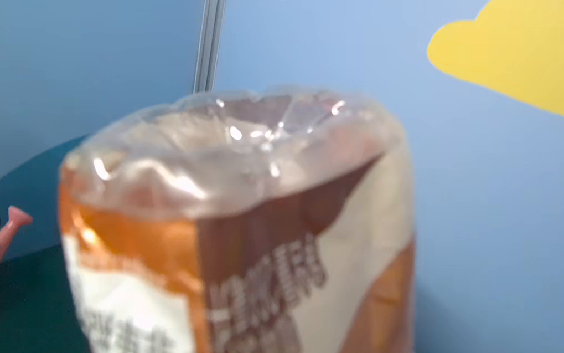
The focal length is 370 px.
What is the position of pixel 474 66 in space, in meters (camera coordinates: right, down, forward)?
(0.252, -0.138, 0.502)

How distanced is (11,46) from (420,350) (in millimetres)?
816

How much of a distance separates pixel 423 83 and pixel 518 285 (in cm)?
29.0

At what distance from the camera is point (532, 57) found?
45.9cm

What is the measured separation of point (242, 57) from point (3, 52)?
42.7 centimetres

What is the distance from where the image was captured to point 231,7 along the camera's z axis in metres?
0.774

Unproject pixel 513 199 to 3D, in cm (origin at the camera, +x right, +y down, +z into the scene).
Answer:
(30.3, 2.6, 51.3)

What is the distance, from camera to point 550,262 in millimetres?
505

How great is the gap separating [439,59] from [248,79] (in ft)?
1.279

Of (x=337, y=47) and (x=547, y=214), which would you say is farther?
(x=337, y=47)

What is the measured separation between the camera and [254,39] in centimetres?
74.9

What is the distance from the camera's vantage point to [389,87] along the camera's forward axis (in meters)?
0.587

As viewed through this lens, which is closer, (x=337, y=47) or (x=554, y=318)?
(x=554, y=318)

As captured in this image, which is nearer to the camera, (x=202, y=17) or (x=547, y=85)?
(x=547, y=85)

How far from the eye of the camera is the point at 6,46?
56.0cm

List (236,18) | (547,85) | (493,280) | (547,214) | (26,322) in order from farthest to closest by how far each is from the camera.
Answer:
(236,18)
(26,322)
(493,280)
(547,214)
(547,85)

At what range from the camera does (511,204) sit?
0.517 meters

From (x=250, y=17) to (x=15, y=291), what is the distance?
643 millimetres

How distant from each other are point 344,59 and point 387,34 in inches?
3.23

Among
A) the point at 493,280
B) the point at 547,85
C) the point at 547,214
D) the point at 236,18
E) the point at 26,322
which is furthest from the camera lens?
the point at 236,18

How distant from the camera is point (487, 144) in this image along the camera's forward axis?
517 mm

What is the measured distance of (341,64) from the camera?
0.634 metres

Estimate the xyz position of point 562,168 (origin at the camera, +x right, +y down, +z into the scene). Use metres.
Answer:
(0.335, -0.010, 0.470)
